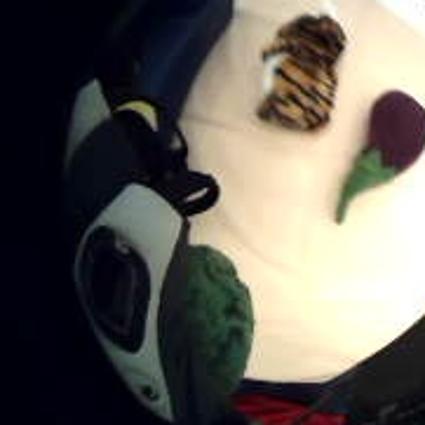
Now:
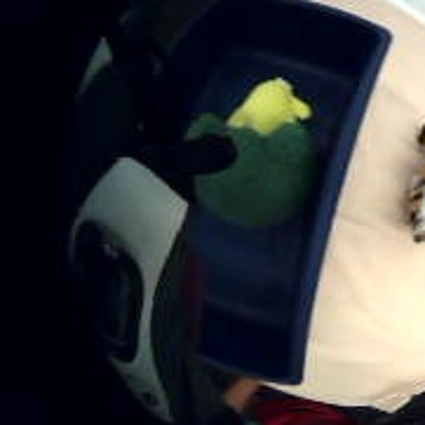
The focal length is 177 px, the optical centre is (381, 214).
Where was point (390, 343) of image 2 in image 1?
[286, 289]
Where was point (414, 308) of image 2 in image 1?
[305, 234]
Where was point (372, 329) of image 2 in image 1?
[252, 264]
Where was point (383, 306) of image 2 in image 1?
[259, 229]
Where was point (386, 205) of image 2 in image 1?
[250, 106]
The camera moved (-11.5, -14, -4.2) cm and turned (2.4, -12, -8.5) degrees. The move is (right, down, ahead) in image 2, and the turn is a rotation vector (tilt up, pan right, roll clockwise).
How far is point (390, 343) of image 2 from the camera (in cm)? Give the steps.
Same point in image 1: (286, 289)
Lens distortion: too large to triangulate
Depth by eye ≈ 27.5 cm
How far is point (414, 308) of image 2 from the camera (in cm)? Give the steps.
Same point in image 1: (305, 234)
Lens distortion: too large to triangulate
Depth by eye ≈ 28.5 cm
